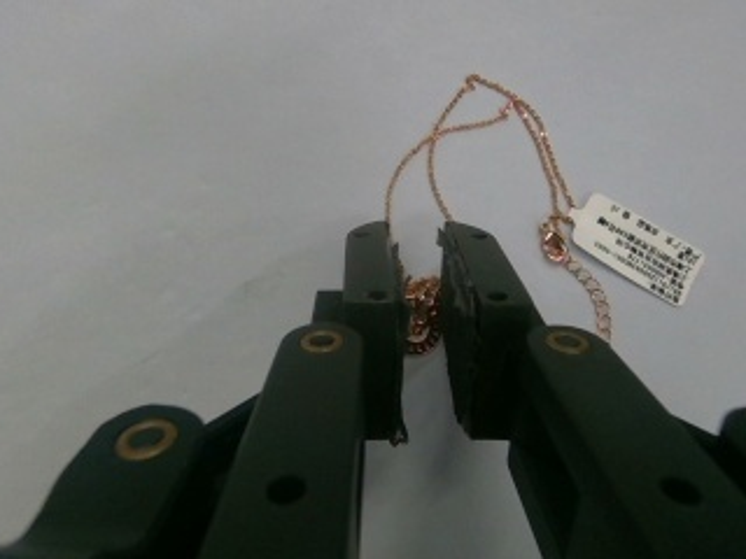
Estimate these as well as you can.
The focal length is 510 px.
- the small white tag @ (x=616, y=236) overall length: 3.1 centimetres
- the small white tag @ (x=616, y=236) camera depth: 11.8 centimetres
